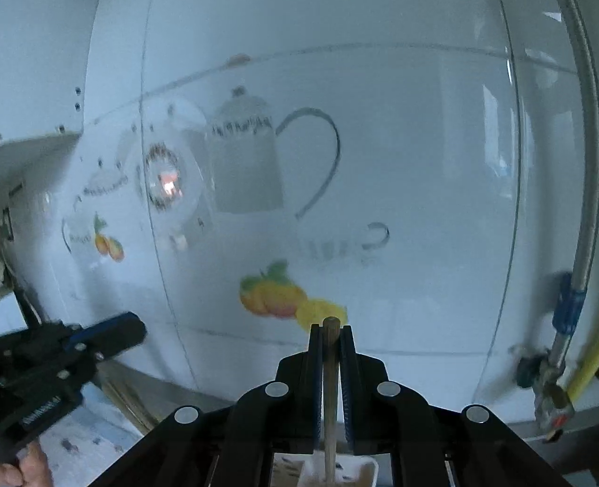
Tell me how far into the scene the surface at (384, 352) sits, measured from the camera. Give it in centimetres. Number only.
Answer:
23.4
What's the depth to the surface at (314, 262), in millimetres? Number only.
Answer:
229
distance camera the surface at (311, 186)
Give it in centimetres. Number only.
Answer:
21.3
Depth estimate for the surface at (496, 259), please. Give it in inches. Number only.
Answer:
7.2
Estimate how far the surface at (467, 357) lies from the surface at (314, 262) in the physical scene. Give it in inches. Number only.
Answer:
6.4
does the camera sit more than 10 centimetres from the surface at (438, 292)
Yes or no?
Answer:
yes
